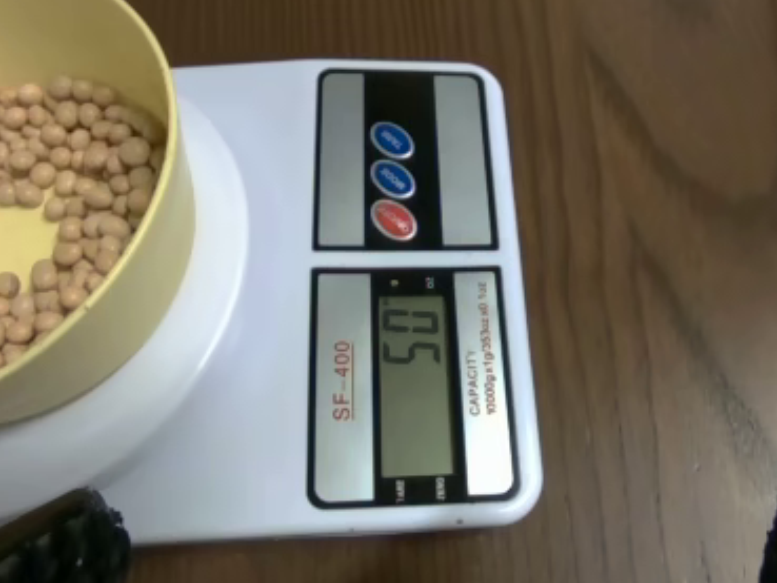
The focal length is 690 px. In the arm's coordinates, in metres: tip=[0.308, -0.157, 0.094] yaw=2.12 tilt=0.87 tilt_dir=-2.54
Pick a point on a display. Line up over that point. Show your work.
Display: pixel (415, 447)
Where the gripper would land: (469, 568)
Error right in the picture ≈ -0.014 m
Error up in the picture ≈ 0.029 m
Picture right, in the arm's axes = (cos(yaw), sin(yaw)) = (cos(2.12), sin(2.12)) = (-0.522, 0.853)
Picture up, in the arm's axes = (-sin(yaw), cos(yaw)) = (-0.853, -0.522)
Move = error right * picture right + error up * picture up = -0.014 * (-0.522, 0.853) + 0.029 * (-0.853, -0.522) = (-0.017, -0.027) m
New position = tip + move = (0.308, -0.157) + (-0.017, -0.027) = (0.291, -0.184) m
Length of the move = sqrt((-0.017)^2 + (-0.027)^2) = 0.032 m
Already lined up (within 0.02 m)? 0.032 >= 0.02, so no
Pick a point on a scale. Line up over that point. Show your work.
Scale: pixel (312, 411)
Where the gripper would land: (469, 568)
Error right in the picture ≈ -0.041 m
Error up in the picture ≈ 0.038 m
Picture right, in the arm's axes = (cos(yaw), sin(yaw)) = (cos(2.12), sin(2.12)) = (-0.522, 0.853)
Picture up, in the arm's axes = (-sin(yaw), cos(yaw)) = (-0.853, -0.522)
Move = error right * picture right + error up * picture up = -0.041 * (-0.522, 0.853) + 0.038 * (-0.853, -0.522) = (-0.011, -0.055) m
New position = tip + move = (0.308, -0.157) + (-0.011, -0.055) = (0.297, -0.212) m
Length of the move = sqrt((-0.011)^2 + (-0.055)^2) = 0.056 m
Already lined up (within 0.02 m)? 0.056 >= 0.02, so no
